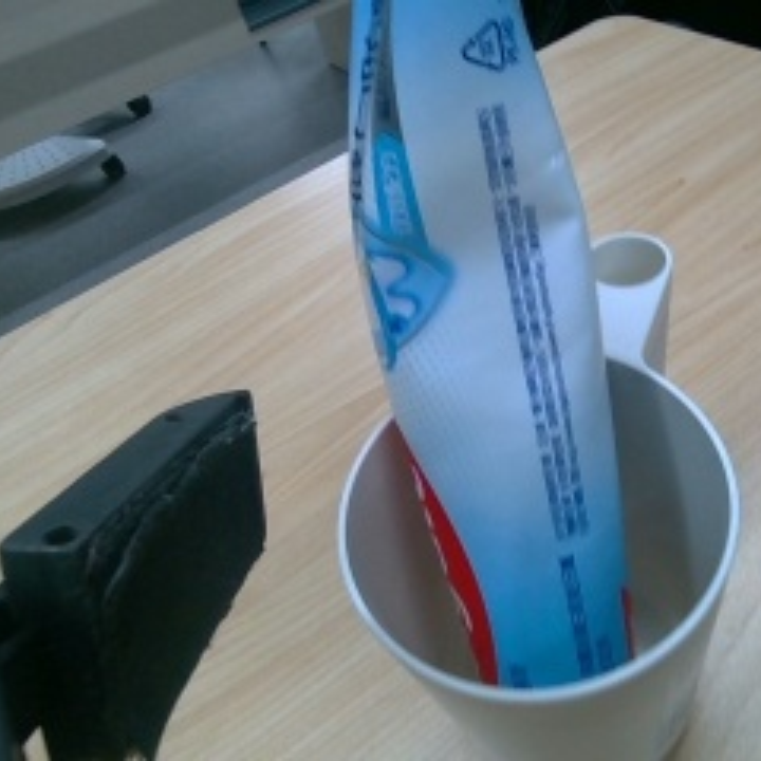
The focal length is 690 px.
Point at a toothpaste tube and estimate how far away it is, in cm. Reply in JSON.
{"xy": [464, 191], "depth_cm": 11.2}
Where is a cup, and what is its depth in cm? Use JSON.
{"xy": [604, 718], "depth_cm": 11.5}
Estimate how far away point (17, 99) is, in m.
1.16
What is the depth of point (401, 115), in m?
0.11
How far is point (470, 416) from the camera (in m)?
0.13
